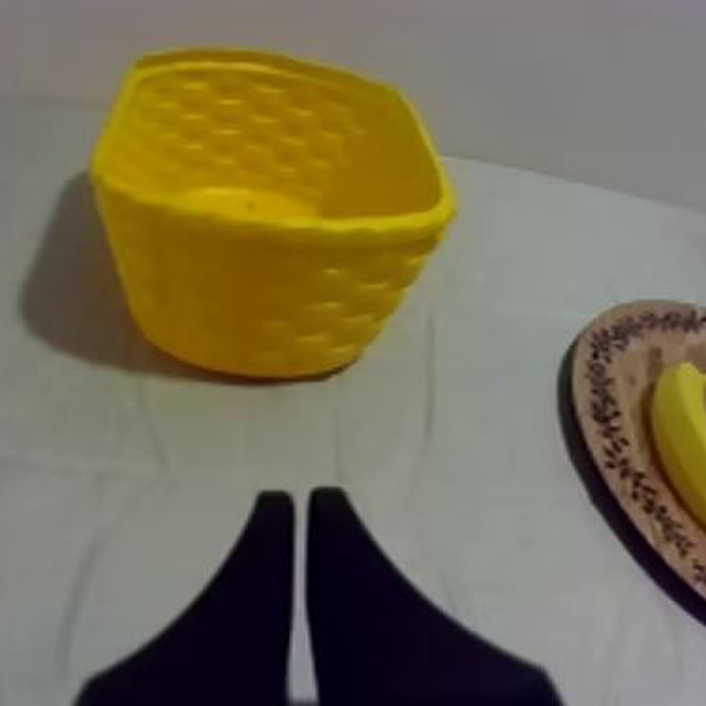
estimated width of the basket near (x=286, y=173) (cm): 17.5
